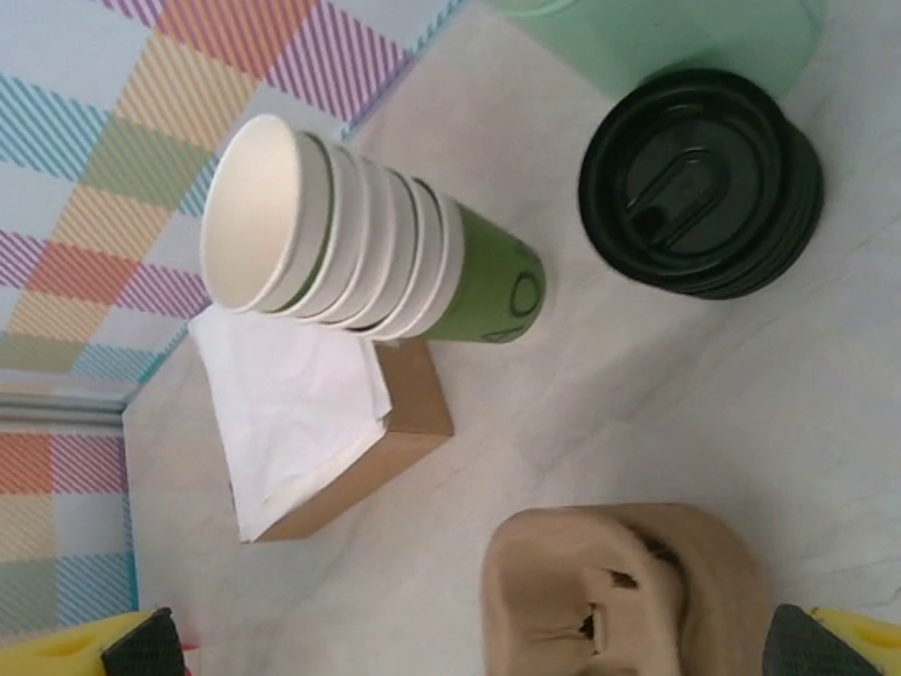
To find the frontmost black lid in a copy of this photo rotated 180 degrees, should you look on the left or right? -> left
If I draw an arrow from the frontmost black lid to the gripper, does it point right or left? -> left
